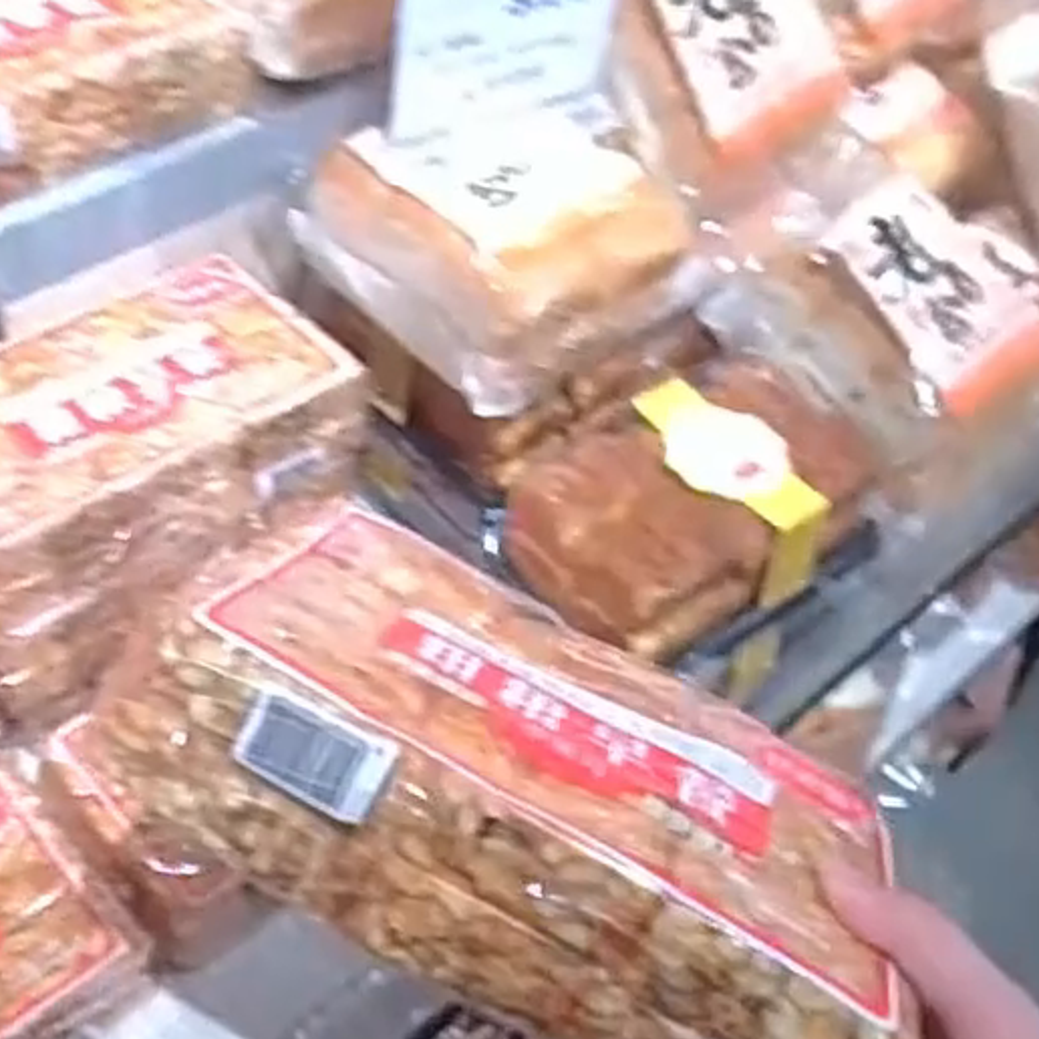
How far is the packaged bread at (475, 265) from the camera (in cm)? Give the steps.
Opposite edges: (368, 128), (618, 345)
Real size ≈ 19.1 cm
Size in the image = √((618 - 368)² + (345 - 128)²) = 331 px
Focal length ≈ 1320 px
Depth = focal length · real size / size in the image = 1320 · 19.1 / 331 = 76.2 cm
